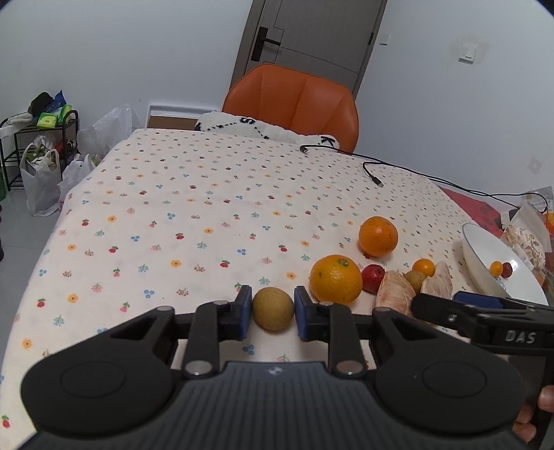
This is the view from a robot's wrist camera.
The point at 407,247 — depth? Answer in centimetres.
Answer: around 28.7 cm
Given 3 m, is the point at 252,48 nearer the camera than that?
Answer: yes
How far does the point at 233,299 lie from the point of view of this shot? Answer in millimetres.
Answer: around 170 mm
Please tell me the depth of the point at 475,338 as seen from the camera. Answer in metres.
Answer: around 0.106 m
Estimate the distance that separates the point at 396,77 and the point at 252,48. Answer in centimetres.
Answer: around 90.0 cm
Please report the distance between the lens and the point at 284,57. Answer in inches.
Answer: around 53.9 in
